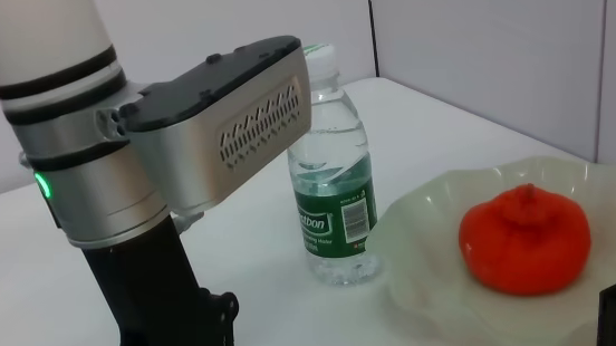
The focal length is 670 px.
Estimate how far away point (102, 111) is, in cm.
29.2
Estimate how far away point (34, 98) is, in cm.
28.5
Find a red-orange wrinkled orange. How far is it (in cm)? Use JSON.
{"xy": [523, 239], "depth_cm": 45.6}
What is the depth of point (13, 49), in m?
0.275
